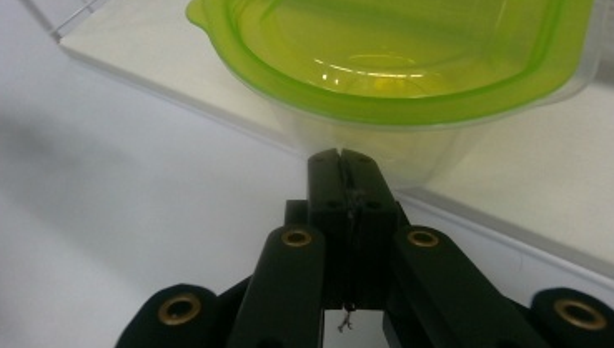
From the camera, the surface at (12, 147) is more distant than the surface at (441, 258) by 12 cm.
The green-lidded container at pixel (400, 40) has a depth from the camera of 18 cm.
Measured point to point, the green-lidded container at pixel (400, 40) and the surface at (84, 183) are 17 cm apart.
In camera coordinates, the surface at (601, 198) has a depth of 13 cm.
